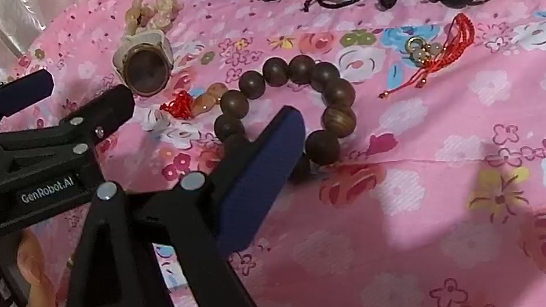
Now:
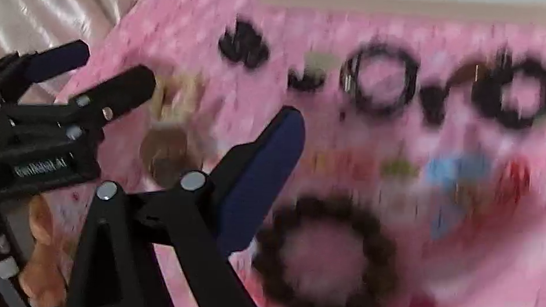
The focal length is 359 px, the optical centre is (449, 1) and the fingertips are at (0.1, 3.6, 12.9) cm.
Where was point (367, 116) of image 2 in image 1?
[329, 5]
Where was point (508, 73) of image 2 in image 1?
out of view
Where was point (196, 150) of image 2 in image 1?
[169, 53]
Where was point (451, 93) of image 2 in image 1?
out of view
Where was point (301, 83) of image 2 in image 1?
out of view
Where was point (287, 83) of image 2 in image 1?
out of view
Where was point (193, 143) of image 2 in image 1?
[167, 49]
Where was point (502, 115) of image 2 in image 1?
out of view
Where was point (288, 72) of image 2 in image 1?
out of view
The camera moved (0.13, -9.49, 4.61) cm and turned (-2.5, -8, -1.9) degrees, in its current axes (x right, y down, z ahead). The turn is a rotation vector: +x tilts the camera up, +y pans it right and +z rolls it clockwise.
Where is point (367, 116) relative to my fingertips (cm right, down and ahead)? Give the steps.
Same point in image 1: (329, 5)
Lens distortion: small
With the camera's turn undone = (329, 5) rotated by (2.5, 8, 1.9) degrees = (383, -14)
Shift in y = -14 − 116 = -130 px
Pixels from centre = -14 − 1 = -15 px
Depth = (focal length × move down − pixels from centre × move ahead) ÷ shift = (359 × (-9.49) − (-15) × 4.61) ÷ (-130) = (-3406.91 − (-69.15)) ÷ (-130) = -3337.76 ÷ (-130) = 25.7 cm
Right of the camera ≈ -6.2 cm
Down from the camera ≈ 8.8 cm
Offset = (right, down, depth) − fingertips = (-6.2, 8.8, 25.7) − (0.1, 3.6, 12.9) = (-6.3, 5.2, 12.8) cm
If I closed now, would that point be between the fingertips? no
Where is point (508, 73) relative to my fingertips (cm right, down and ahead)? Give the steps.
Same point in image 1: out of view, so can't triangulate
Estimated depth ≈ 25.4 cm
Right of the camera ≈ 4.2 cm
Down from the camera ≈ 5.3 cm
Offset = (right, down, depth) − fingertips = (4.2, 5.3, 25.4) − (0.1, 3.6, 12.9) = (4.1, 1.7, 12.5) cm
If I closed now, would that point be between the fingertips? no
